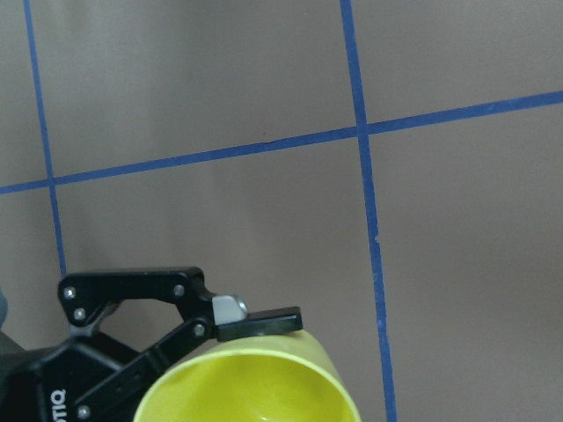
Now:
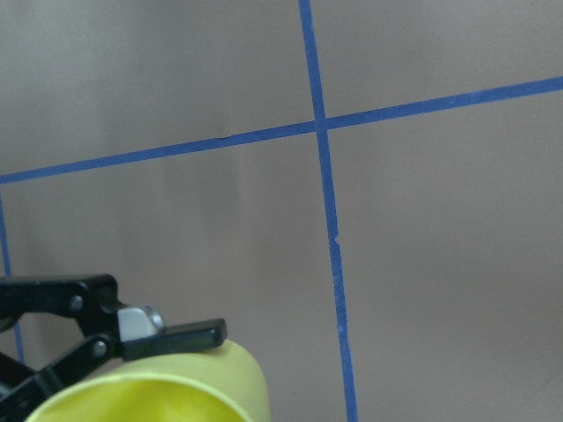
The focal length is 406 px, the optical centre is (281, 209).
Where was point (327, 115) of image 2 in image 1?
[368, 121]
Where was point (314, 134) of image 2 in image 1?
[355, 138]
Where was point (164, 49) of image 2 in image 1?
[212, 59]
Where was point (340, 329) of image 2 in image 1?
[380, 323]
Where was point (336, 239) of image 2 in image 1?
[376, 238]
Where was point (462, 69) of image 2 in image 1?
[500, 77]
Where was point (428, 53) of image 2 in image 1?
[467, 62]
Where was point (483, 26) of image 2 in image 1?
[521, 36]
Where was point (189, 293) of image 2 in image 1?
[235, 288]
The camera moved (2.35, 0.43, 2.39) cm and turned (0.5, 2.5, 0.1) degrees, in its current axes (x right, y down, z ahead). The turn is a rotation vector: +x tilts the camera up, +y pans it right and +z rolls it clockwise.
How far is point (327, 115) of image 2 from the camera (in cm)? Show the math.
Match in image 1: (368, 121)
Lens distortion: small
With the camera's turn undone = (368, 121) rotated by (-0.5, -2.5, -0.1) degrees = (349, 125)
Shift in x = 349 - 327 = 22 px
Pixels from centre = 349 - 281 = 68 px
Depth = (focal length * move right - pixels from centre * move ahead) / shift = (406 * 2.35 - 68 * 2.39) / 22 = (954.1 - 162.52) / 22 = 791.58 / 22 = 36.0 cm
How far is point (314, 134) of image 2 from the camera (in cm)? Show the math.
Match in image 1: (355, 138)
Lens distortion: small
With the camera's turn undone = (355, 138) rotated by (-0.5, -2.5, -0.1) degrees = (337, 142)
Shift in x = 337 - 314 = 23 px
Pixels from centre = 337 - 281 = 56 px
Depth = (focal length * move right - pixels from centre * move ahead) / shift = (406 * 2.35 - 56 * 2.39) / 23 = (954.1 - 133.84) / 23 = 820.26 / 23 = 35.7 cm
